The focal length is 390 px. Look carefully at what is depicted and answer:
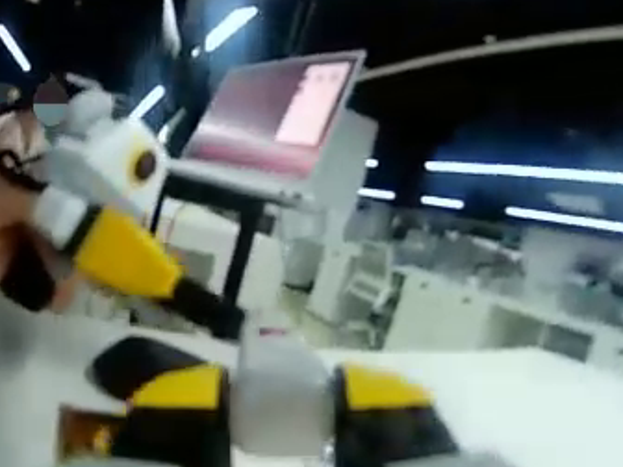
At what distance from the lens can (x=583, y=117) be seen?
127.88 inches

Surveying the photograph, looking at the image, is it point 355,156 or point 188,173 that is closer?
point 188,173

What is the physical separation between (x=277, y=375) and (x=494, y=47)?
3.37m

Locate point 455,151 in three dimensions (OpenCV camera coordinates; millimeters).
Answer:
(1970, -1090, 4958)

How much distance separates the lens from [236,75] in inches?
29.67

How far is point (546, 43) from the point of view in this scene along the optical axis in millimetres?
2323

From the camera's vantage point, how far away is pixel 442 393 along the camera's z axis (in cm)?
43.2

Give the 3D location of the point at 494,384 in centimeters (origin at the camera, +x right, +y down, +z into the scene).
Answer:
(27.4, 23.0, 50.5)

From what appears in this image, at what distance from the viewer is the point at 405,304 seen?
300.9 cm

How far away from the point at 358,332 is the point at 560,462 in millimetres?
3375

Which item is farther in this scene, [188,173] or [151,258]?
[188,173]

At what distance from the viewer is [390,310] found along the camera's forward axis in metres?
3.33

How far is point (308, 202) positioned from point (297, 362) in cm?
43.2

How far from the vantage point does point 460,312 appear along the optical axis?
2596 millimetres

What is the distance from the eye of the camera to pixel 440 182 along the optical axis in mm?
5137

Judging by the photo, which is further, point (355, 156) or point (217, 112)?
point (355, 156)

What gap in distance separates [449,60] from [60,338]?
3.71 m
